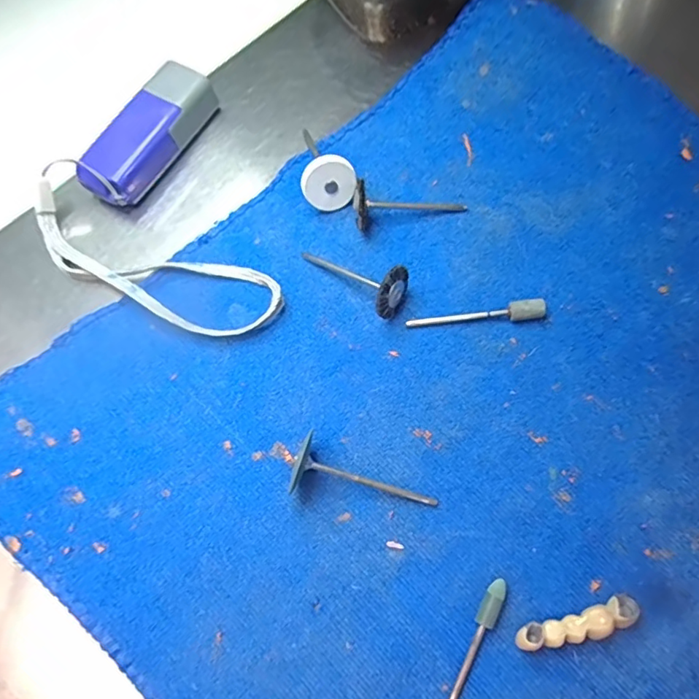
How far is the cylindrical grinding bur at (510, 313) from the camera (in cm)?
18.4
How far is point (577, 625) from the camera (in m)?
0.152
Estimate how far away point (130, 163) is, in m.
0.183
